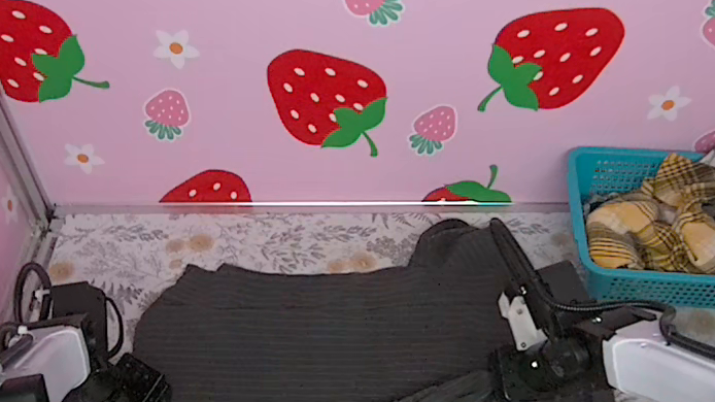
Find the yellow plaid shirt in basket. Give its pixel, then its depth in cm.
(661, 226), 107.3 cm
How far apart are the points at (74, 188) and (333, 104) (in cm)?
45.7
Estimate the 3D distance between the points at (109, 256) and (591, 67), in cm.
77.6
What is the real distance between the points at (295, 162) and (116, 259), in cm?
31.7
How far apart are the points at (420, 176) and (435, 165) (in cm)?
3.1
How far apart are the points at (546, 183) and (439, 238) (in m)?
0.22
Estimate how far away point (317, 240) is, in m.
1.19
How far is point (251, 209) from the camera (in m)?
1.27
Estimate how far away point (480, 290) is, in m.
1.12
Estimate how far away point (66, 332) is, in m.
0.70
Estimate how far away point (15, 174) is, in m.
1.18
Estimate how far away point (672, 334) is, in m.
0.64
